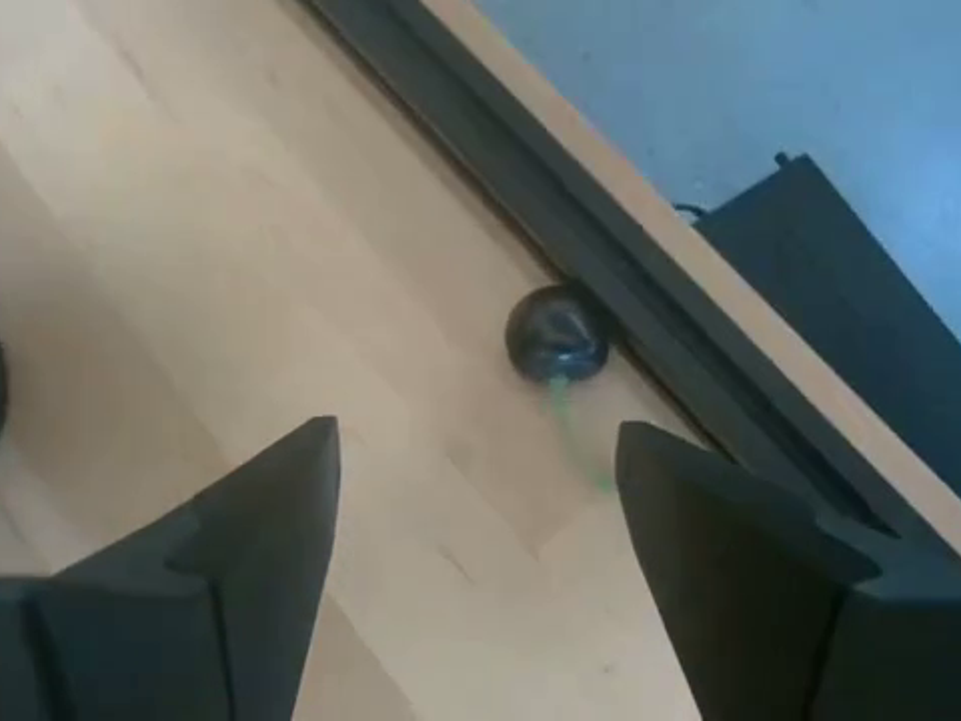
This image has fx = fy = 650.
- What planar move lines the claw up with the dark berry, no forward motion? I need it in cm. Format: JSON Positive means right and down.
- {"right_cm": 2.3, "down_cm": -0.6}
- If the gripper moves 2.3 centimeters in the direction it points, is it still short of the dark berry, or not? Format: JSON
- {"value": true}
